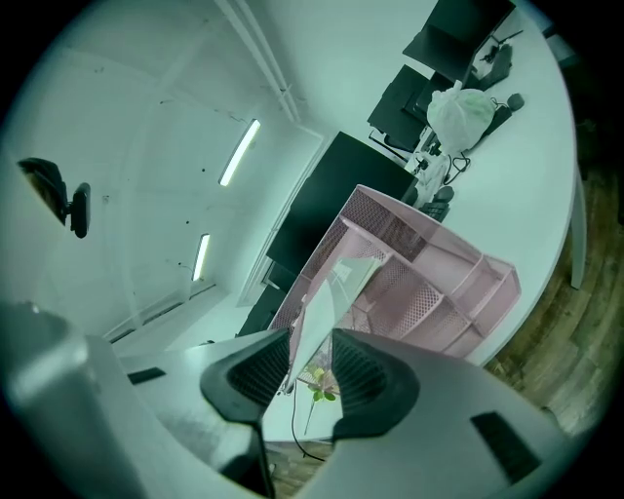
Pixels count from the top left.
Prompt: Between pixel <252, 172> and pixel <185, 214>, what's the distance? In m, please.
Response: 1.560 m.

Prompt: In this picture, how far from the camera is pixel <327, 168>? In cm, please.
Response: 43.7 cm.

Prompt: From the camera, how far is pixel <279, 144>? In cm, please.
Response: 266.2 cm.

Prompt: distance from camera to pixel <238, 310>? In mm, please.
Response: 3660 mm.

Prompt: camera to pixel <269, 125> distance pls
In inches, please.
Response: 89.9 in.

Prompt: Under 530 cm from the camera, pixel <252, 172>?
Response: Yes.

